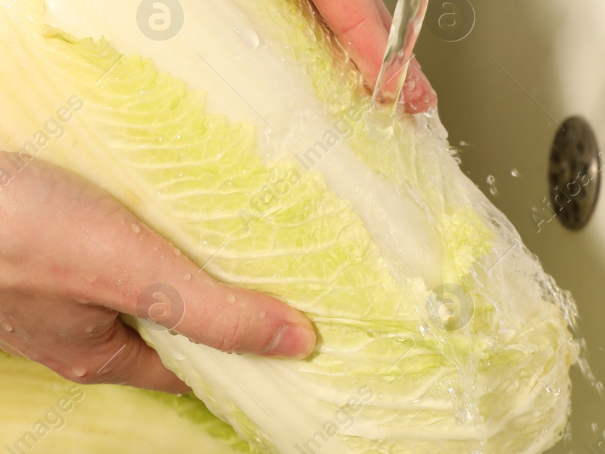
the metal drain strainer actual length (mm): 51
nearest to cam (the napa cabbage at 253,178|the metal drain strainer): napa cabbage
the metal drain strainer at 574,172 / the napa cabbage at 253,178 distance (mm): 200
